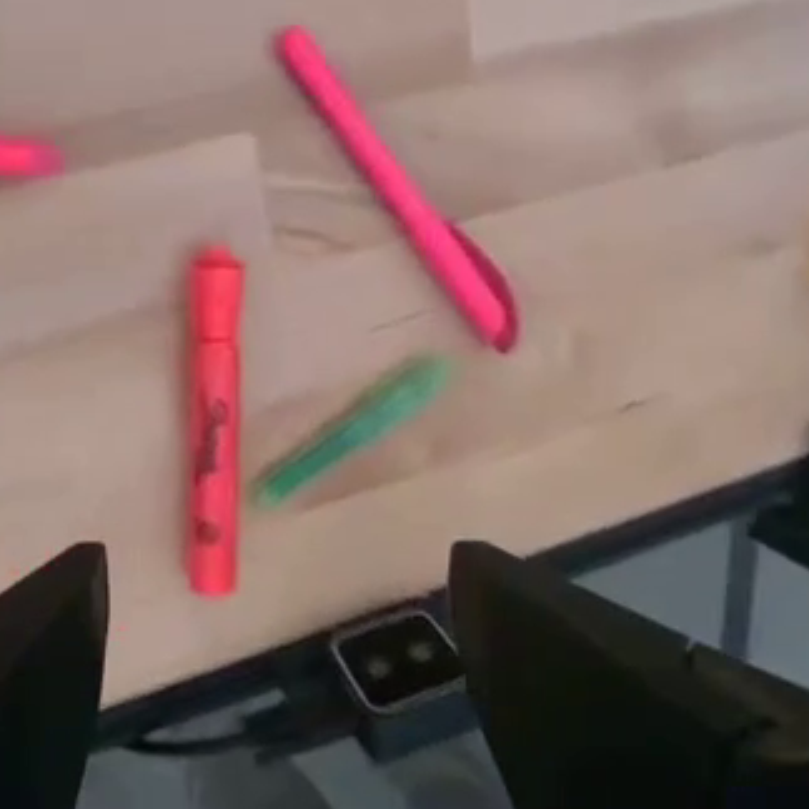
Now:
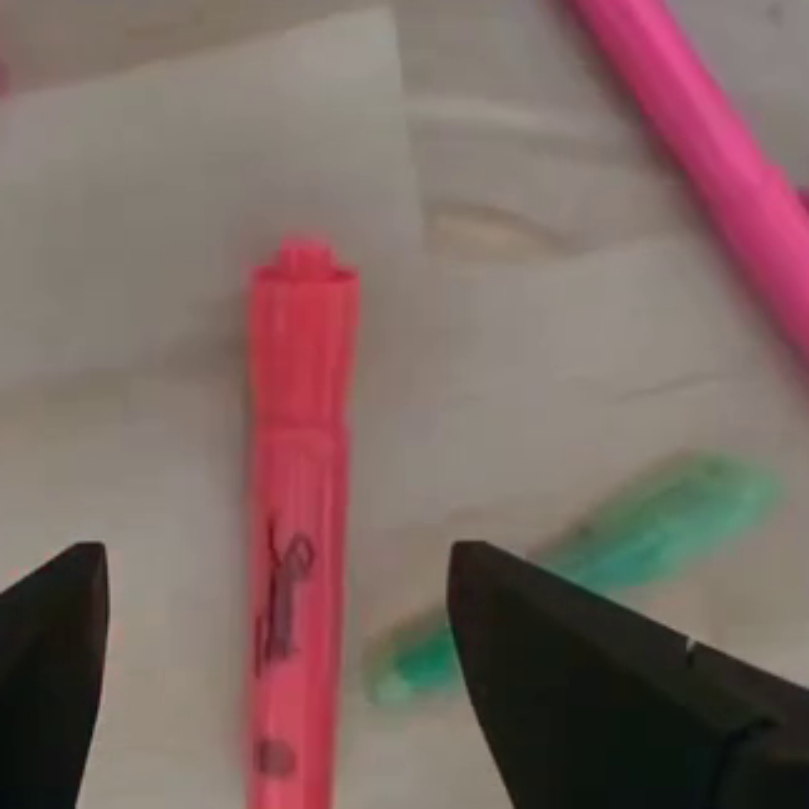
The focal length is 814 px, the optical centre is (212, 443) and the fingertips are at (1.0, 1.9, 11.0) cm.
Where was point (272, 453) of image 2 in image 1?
[203, 356]
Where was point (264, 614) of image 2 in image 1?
[200, 446]
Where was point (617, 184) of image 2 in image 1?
[365, 217]
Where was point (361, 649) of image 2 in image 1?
[249, 474]
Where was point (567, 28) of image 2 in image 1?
[337, 142]
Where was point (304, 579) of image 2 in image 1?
[222, 425]
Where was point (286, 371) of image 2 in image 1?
[210, 313]
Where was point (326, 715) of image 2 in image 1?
[235, 505]
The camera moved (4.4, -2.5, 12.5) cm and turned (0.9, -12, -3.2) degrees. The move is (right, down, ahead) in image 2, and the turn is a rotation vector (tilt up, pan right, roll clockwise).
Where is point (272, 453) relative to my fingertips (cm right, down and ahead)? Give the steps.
Same point in image 1: (203, 356)
Lens distortion: small
Corrected for the turn = (203, 356) rotated by (-0.9, 12, 3.2) degrees = (380, 372)
Parallax in x = 380 - 272 = 108 px
Pixels from centre = 380 - 212 = 168 px
Depth = (focal length * move right - pixels from centre * move ahead) / parallax = (814 * 4.4 - 168 * 12.5) / 108 = (3581.6 - 2100) / 108 = 1481.6 / 108 = 13.7 cm
Right of the camera = (x - centre x) * depth / focal length = (272 - 212) * 13.7 / 814 = 1.0 cm
Down from the camera = (y - centre y) * depth / focal length = (453 - 443) * 13.7 / 814 = 0.2 cm
Offset = (right, down, depth) - fingertips = (1.0, 0.2, 13.7) - (1.0, 1.9, 11.0) = (0.0, -1.7, 2.7) cm
Would closing now pinch that exact spot? no
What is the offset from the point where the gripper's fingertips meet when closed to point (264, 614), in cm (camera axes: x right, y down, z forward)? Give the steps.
Same point in image 1: (200, 446)
Lens distortion: small
Corrected for the turn = (200, 446) rotated by (-0.9, 12, 3.2) degrees = (372, 463)
Parallax in y = 463 - 614 = -151 px
Pixels from centre = 463 - 443 = 20 px
Depth = (focal length * move down - pixels from centre * move ahead) / parallax = (814 * (-2.5) - 20 * 12.5) / (-151) = (-2035 - 250) / (-151) = -2285 / (-151) = 15.1 cm
Right of the camera = (x - centre x) * depth / focal length = (264 - 212) * 15.1 / 814 = 1.0 cm
Down from the camera = (y - centre y) * depth / focal length = (614 - 443) * 15.1 / 814 = 3.2 cm
Offset = (right, down, depth) - fingertips = (1.0, 3.2, 15.1) - (1.0, 1.9, 11.0) = (0.0, 1.3, 4.1) cm
Would closing now pinch that exact spot? no
